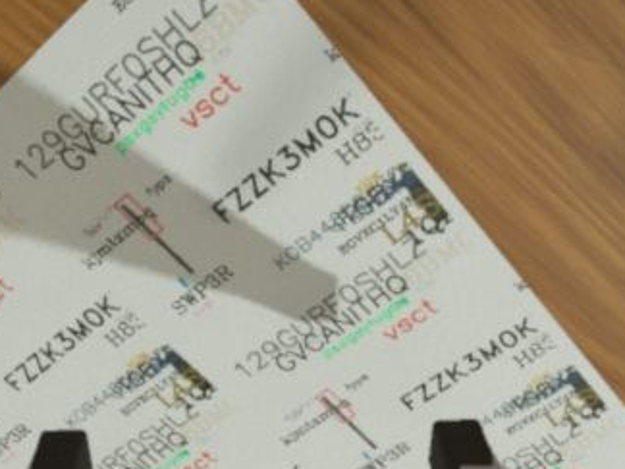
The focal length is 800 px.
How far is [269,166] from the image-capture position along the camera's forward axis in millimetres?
176

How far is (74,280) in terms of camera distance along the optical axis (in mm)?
184

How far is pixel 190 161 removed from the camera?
6.85 inches

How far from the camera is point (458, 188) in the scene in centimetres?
18.2

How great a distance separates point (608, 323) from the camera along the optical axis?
202 mm

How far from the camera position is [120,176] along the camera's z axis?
174mm

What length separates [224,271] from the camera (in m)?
0.186
